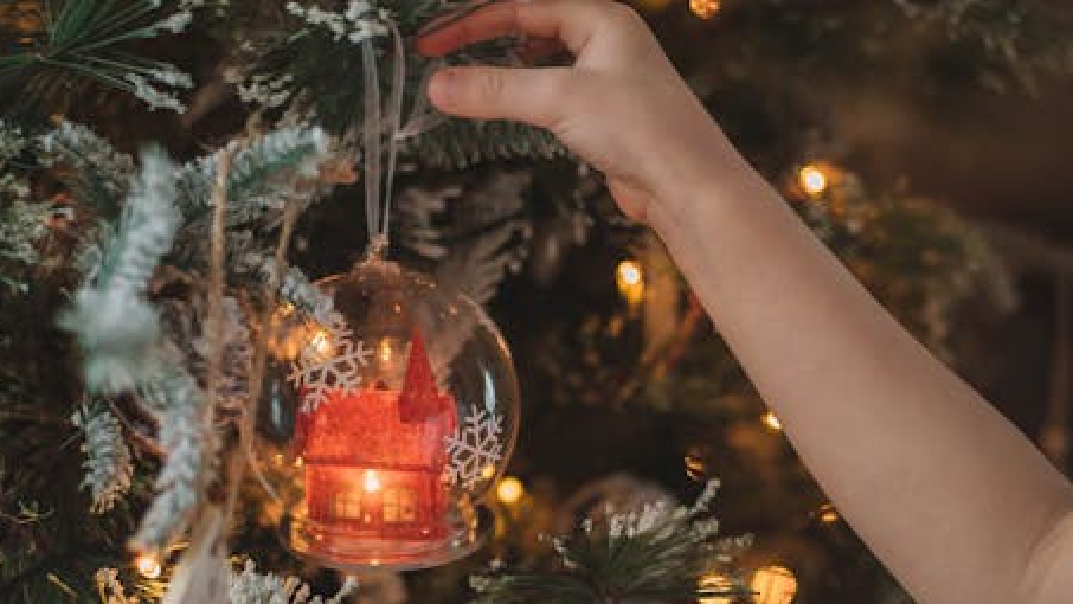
1. How far is the glass ball ornament at (387, 420) from me, looking through this camera? I need it in cm.
68.5
2. please estimate depth for the red house inside ornament at (377, 467)
I need it in cm.
68.5
3. Between the spot at pixel (1012, 65) and the spot at pixel (1010, 548), which is at greater depth?
spot at pixel (1012, 65)
